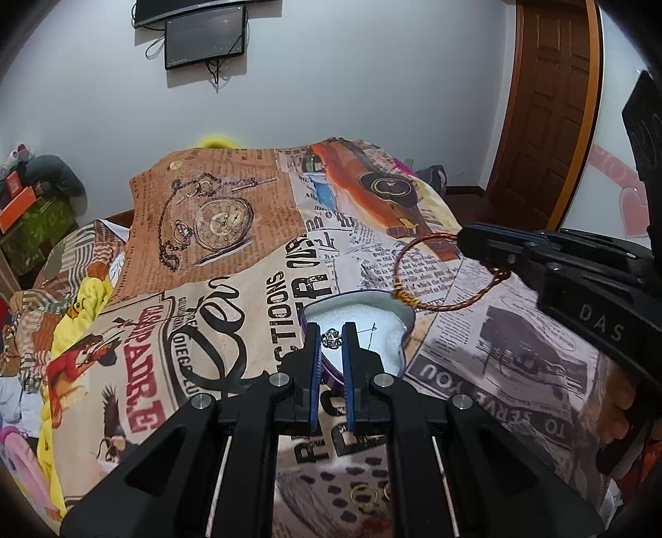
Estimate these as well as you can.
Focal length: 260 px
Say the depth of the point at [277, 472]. 5.0 inches
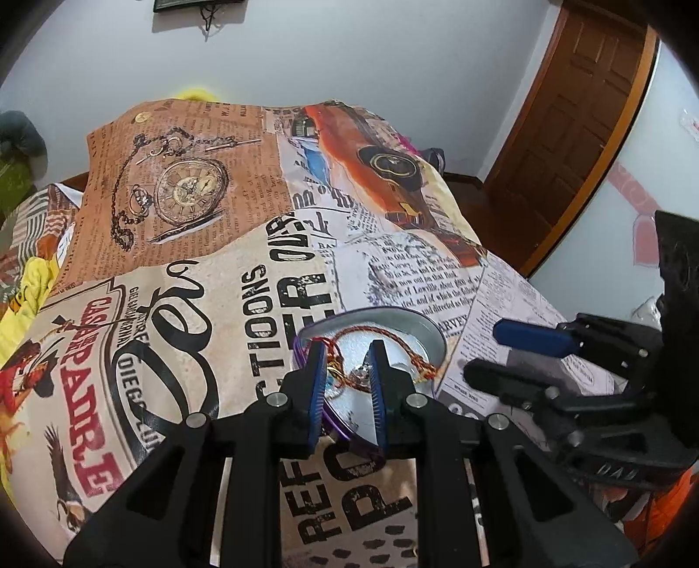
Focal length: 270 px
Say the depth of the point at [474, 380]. 4.7 inches
